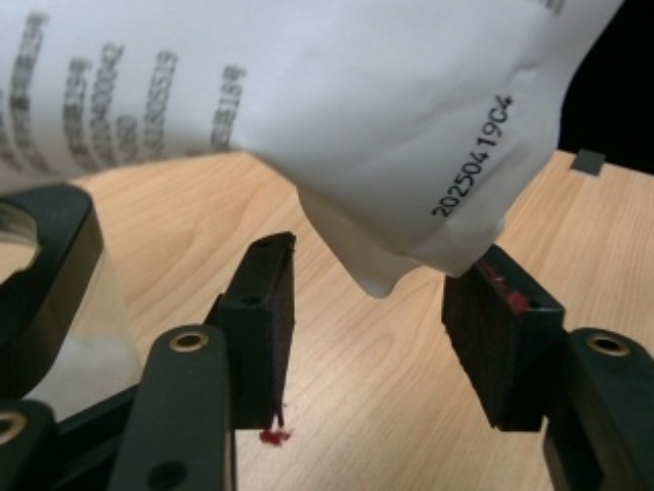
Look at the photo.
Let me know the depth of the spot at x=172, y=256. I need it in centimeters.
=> Approximately 23.4 centimeters.
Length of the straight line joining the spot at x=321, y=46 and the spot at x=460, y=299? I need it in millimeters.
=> Approximately 57 millimeters.
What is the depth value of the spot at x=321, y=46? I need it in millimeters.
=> Approximately 57 millimeters.
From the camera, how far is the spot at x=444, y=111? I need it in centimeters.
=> Approximately 6.3 centimeters.
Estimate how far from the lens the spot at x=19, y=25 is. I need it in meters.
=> Approximately 0.053 meters.
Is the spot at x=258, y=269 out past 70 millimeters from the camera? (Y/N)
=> Y.
